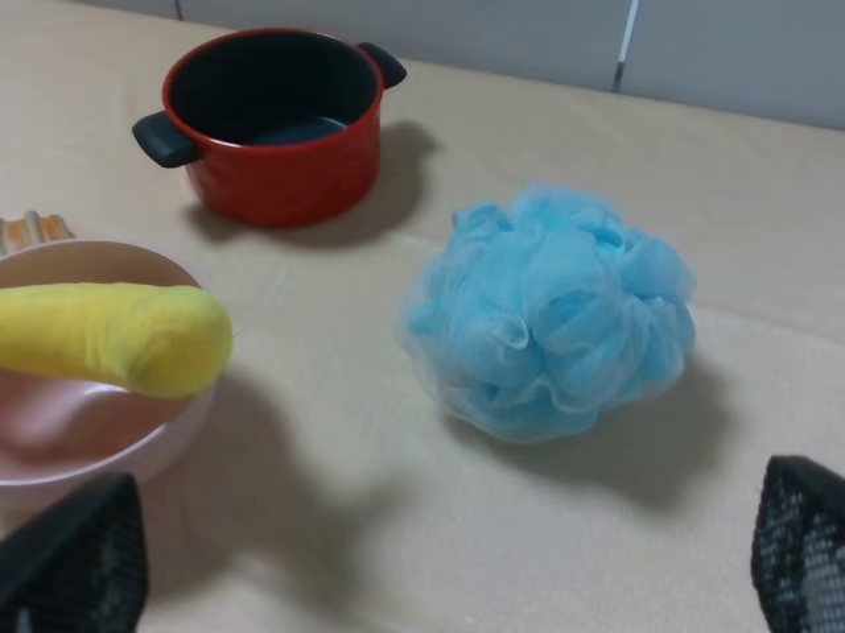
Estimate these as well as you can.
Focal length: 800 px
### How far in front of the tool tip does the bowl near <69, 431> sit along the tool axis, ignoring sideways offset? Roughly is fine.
approximately 0.28 m

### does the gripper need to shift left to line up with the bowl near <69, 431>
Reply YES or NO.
YES

